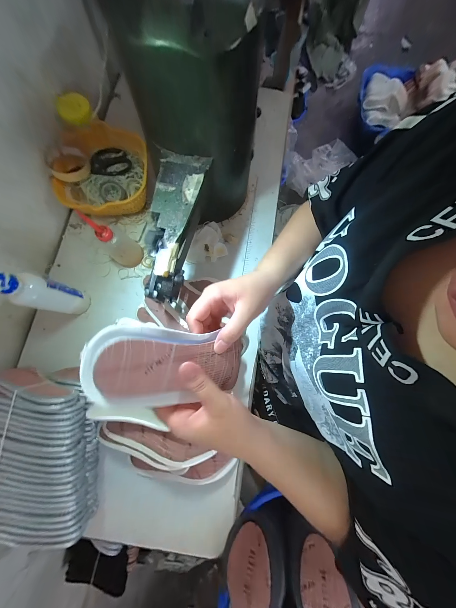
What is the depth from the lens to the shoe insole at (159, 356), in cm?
21.8
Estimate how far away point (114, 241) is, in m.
0.404
